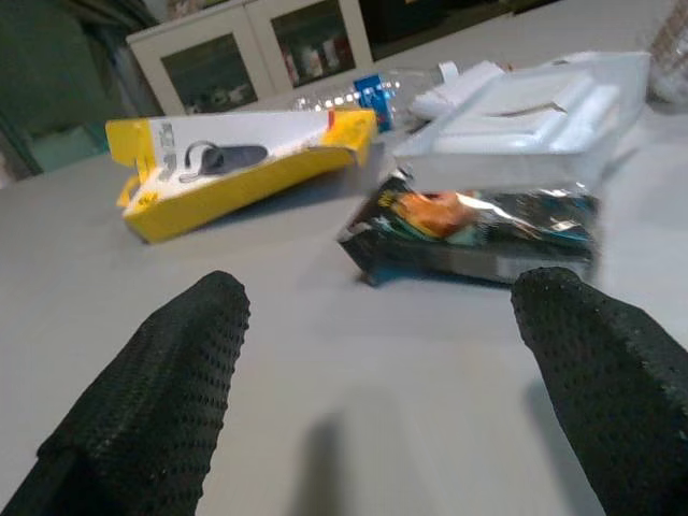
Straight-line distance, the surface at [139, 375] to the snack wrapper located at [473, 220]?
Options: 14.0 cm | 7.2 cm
14.0 cm
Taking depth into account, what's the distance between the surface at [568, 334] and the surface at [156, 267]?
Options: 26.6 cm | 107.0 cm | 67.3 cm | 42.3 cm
26.6 cm
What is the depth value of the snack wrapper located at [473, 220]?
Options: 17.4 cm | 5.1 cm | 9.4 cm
17.4 cm
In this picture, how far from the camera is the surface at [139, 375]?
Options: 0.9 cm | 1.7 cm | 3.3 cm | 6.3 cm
6.3 cm
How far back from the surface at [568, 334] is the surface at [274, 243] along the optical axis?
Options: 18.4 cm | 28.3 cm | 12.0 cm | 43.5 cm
18.4 cm
